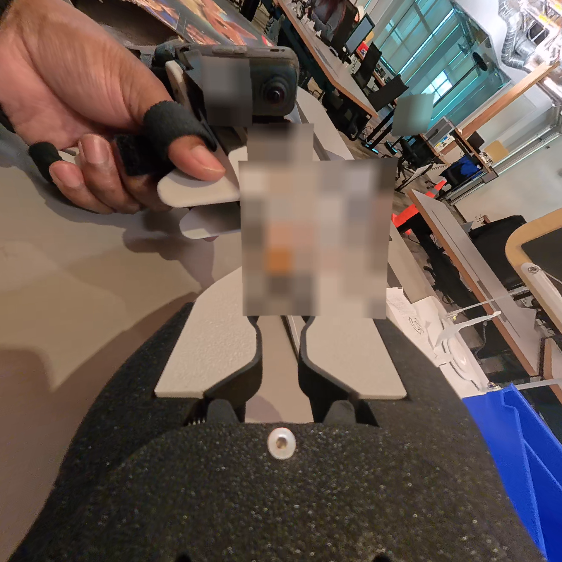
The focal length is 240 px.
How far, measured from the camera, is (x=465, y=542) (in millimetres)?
38

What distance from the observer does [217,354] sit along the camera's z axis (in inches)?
2.87

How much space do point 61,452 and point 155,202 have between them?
15.4 cm

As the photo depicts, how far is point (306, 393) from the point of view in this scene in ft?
0.25

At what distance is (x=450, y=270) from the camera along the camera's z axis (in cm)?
164.9

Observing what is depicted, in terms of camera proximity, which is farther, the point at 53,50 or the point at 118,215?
the point at 118,215

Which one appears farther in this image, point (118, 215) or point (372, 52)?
point (372, 52)

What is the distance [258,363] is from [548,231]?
547 mm

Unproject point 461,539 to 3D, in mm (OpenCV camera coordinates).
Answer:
(30, 42, 39)

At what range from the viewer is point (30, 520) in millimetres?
107

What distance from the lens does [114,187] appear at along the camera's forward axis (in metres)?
0.15

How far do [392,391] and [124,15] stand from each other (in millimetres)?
413

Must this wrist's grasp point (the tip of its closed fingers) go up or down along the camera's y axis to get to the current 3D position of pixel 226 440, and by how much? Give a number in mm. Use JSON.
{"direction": "down", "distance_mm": 43}

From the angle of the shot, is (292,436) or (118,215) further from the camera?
(118,215)

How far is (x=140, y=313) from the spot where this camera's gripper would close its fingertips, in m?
0.11

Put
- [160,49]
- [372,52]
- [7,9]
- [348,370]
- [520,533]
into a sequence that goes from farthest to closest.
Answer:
[372,52], [160,49], [7,9], [348,370], [520,533]

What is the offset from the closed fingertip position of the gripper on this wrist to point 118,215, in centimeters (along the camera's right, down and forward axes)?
(-13.6, -4.5, 5.3)

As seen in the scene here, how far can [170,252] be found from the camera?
20.9cm

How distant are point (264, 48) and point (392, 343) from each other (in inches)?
9.35

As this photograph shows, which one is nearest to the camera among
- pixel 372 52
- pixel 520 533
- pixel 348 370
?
pixel 520 533

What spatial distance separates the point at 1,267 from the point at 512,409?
0.41 m

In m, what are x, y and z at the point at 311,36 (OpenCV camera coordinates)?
(0.284, -2.247, 2.166)

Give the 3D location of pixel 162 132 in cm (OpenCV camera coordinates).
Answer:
(-6.2, -7.8, 12.4)

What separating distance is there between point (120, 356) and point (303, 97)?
2.530 feet

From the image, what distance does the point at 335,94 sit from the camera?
221.7cm

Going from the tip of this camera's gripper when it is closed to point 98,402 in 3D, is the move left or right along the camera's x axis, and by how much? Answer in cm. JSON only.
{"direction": "left", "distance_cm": 4.6}

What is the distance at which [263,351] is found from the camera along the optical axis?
0.22 m
